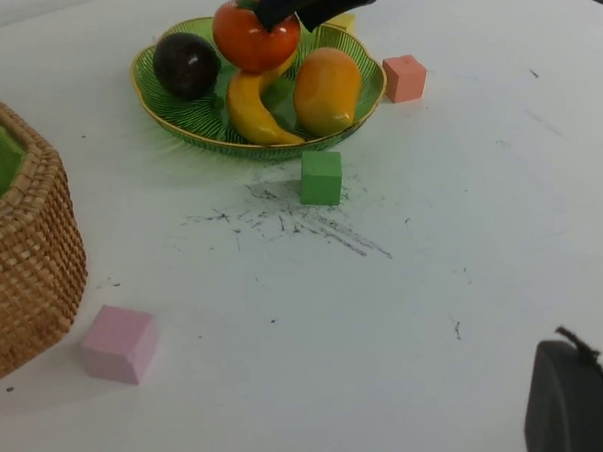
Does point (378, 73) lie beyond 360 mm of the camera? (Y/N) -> Y.
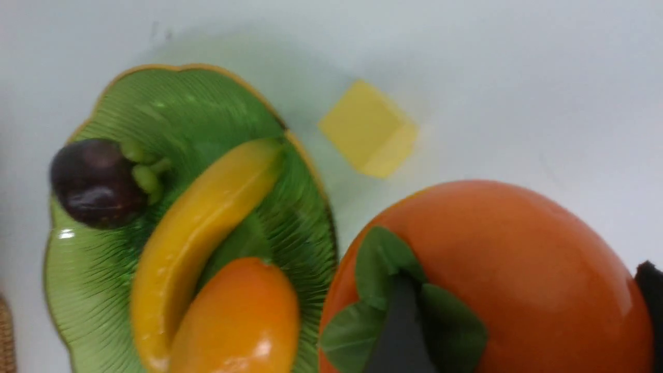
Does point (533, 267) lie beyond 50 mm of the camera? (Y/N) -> Y.
